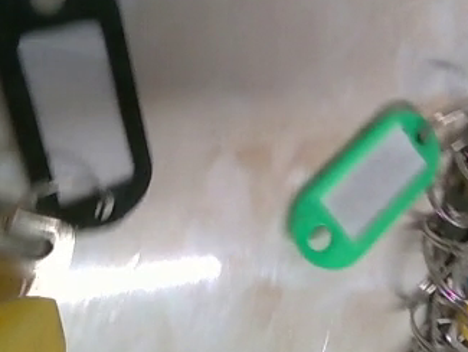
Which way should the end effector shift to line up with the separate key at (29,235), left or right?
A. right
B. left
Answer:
B. left
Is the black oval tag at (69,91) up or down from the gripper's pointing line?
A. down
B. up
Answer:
B. up
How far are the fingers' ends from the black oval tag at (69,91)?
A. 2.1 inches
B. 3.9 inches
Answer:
A. 2.1 inches
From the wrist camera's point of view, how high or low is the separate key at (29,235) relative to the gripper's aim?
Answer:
Up 0.4 inches.
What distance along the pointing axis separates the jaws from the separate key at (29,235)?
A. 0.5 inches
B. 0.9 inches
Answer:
A. 0.5 inches
